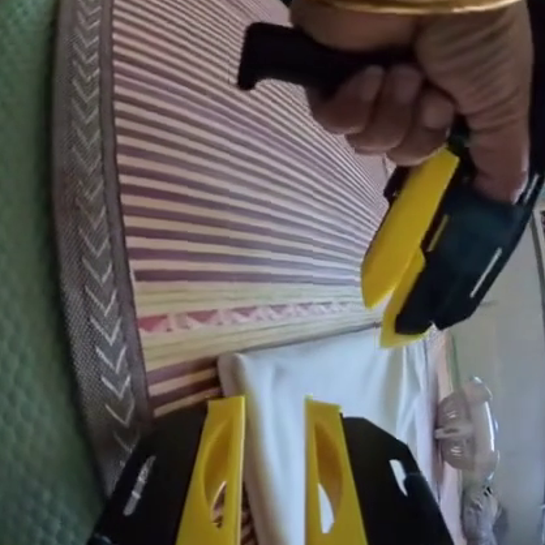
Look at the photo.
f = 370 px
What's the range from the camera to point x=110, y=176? About 23.7 cm
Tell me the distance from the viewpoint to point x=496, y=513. About 191.6 cm
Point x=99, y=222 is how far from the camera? About 22.4 cm
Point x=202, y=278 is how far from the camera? About 29.0 cm
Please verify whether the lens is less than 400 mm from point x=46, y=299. Yes
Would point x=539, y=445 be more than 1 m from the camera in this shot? Yes
